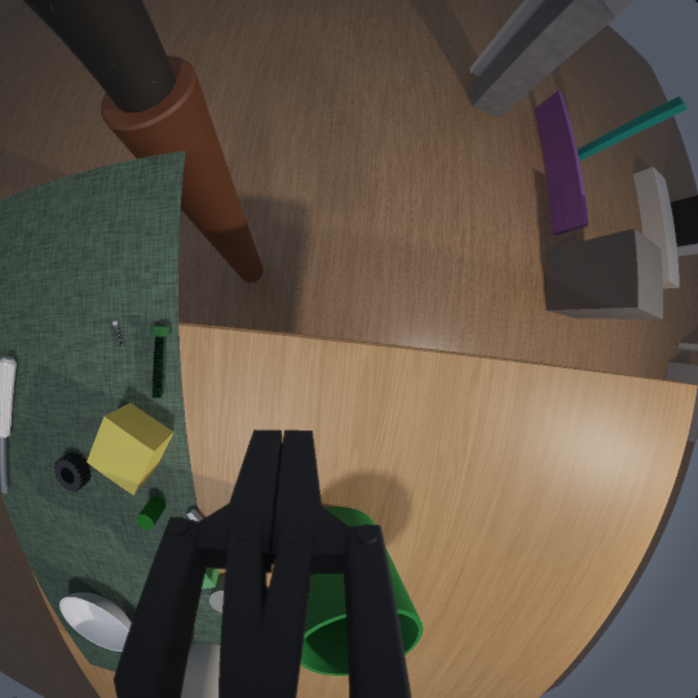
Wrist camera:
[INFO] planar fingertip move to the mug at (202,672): left 0.10 m, down 0.32 m
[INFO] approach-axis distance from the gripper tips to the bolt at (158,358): 0.12 m
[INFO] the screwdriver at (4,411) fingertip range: 0.29 m
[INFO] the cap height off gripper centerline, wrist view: down 0.13 m
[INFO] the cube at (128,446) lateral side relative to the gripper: left
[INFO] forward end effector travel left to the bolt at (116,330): 0.12 m
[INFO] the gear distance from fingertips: 0.22 m
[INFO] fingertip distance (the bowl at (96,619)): 0.40 m
